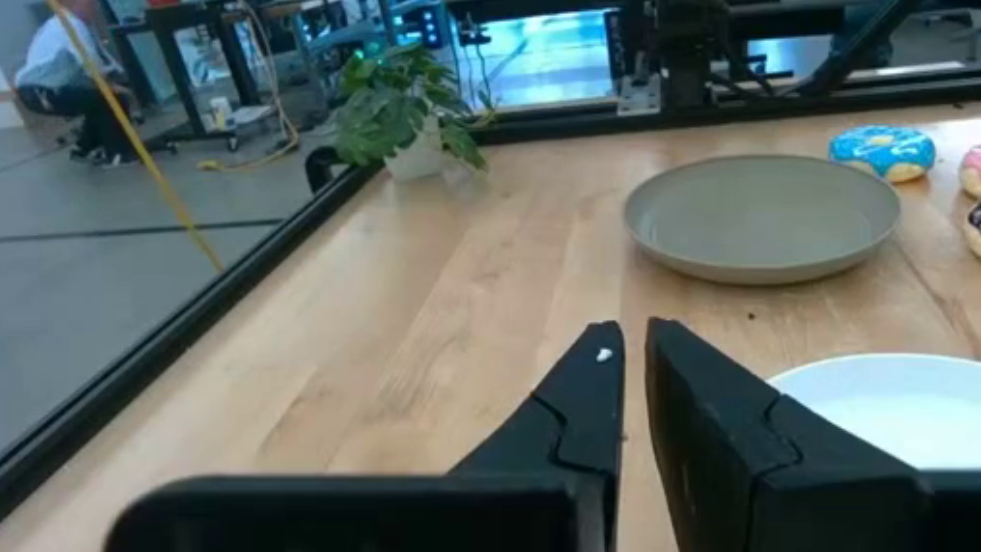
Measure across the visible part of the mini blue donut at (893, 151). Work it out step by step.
Physical span ~ 7.6 cm
Edge pixels: (841, 135), (931, 165)
Span in the image = sqrt((931 - 841)**2 + (165 - 135)**2) = 95 px
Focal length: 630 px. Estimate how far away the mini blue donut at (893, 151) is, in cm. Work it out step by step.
Distance from the camera = focal length * physical span / span in the image = 630 * 7.6 / 95 = 50.4 cm
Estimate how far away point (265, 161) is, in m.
3.565
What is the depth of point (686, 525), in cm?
8.3
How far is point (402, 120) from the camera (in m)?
0.621
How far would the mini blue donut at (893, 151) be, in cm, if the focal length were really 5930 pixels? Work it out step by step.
Distance from the camera = focal length * physical span / span in the image = 5930 * 7.6 / 95 = 474.4 cm
